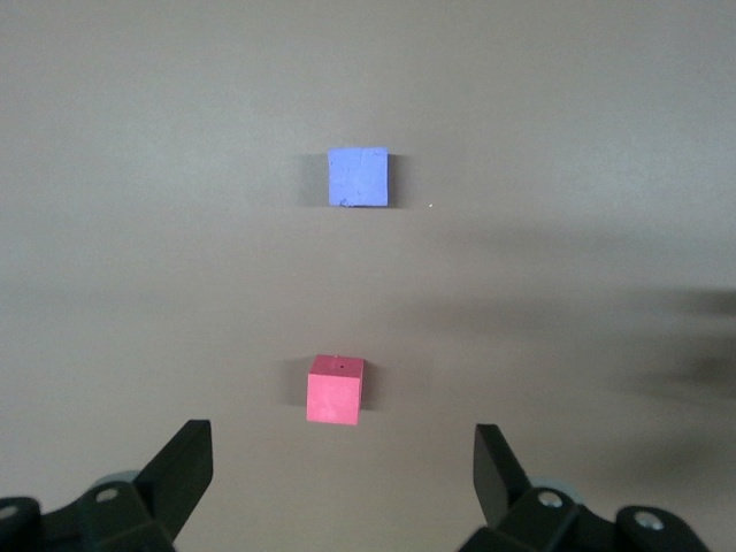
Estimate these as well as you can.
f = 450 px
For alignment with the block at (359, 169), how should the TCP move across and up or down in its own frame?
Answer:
left by 3 mm and up by 151 mm
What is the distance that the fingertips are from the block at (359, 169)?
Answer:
348 mm
